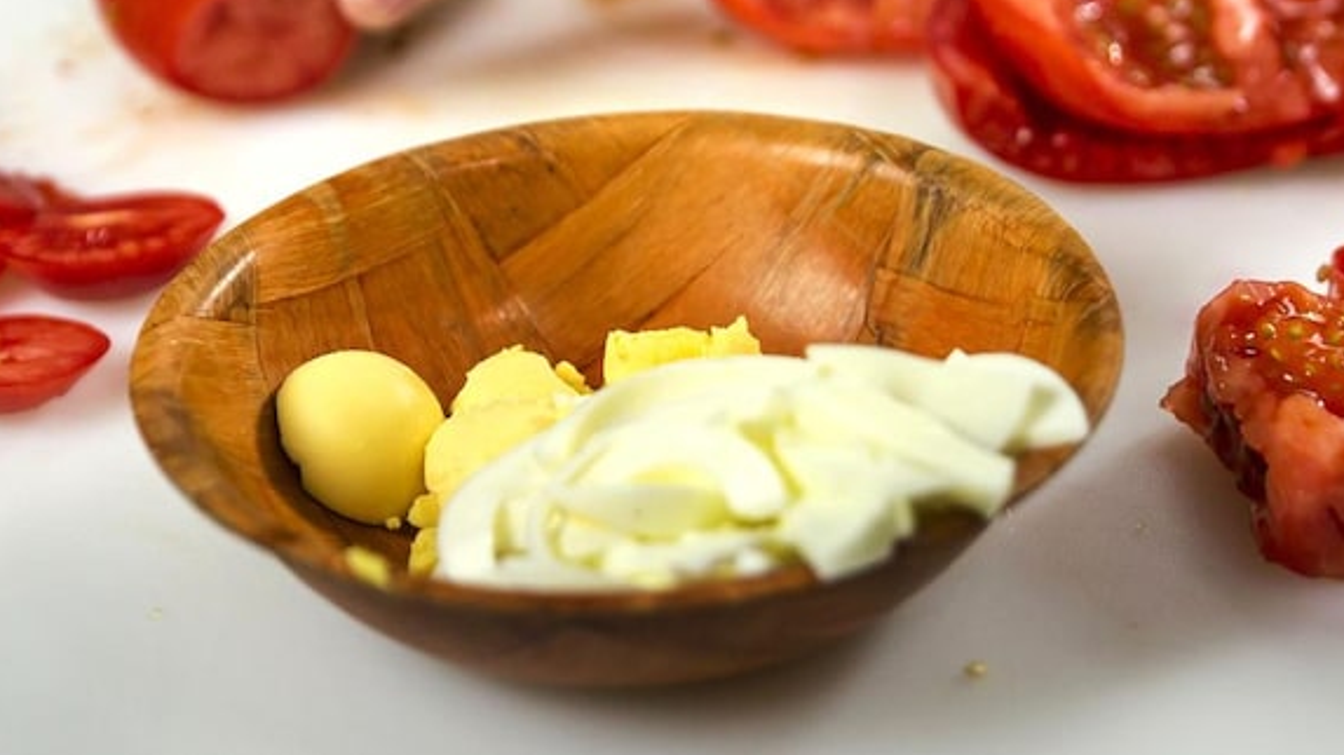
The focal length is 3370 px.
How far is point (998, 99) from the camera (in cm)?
62.4
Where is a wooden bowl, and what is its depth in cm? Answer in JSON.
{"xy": [561, 296], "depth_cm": 55.0}
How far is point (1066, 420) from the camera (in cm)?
48.1
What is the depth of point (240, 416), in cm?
51.6
